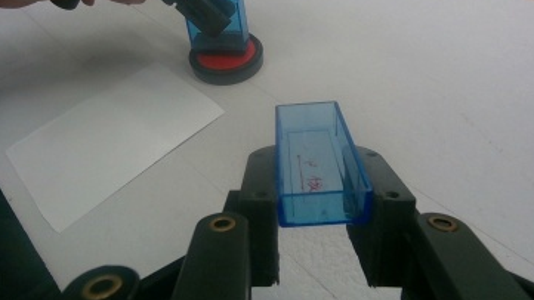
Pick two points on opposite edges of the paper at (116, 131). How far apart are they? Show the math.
True size ≈ 14.5 cm
Endpoints: (30, 193), (185, 83)
Apparent size = sqrt((185 - 30)^2 + (193 - 83)^2) = 190 px
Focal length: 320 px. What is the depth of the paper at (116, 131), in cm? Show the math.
Depth = focal length * true size / apparent size = 320 * 14.5 / 190 = 24.4 cm
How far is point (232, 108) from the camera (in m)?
0.270
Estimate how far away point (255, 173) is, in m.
0.089
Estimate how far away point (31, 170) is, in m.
0.241
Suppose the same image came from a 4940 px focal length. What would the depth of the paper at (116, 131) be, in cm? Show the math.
Depth = focal length * true size / apparent size = 4940 * 14.5 / 190 = 377.0 cm
